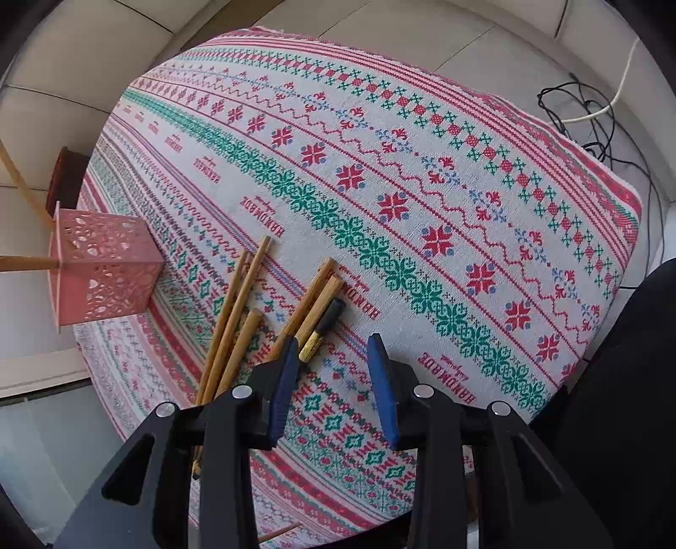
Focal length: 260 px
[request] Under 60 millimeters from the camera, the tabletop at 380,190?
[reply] no
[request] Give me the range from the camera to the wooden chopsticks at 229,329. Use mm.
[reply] 159 millimeters
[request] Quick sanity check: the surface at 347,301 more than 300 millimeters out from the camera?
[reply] no
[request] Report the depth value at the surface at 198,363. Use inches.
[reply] 7 inches
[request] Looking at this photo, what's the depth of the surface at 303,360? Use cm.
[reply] 14 centimeters
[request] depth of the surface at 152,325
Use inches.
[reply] 8 inches
